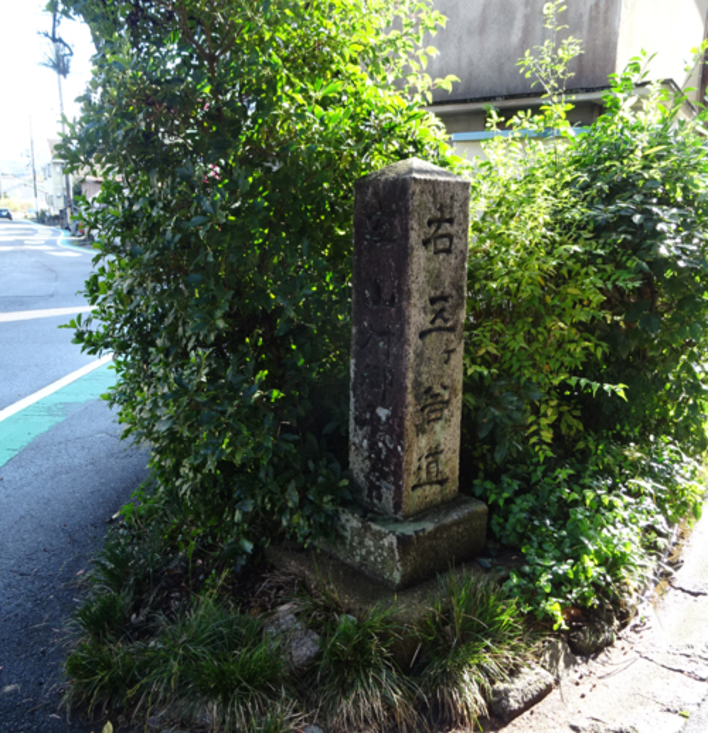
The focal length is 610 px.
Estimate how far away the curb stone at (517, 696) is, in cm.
266.0
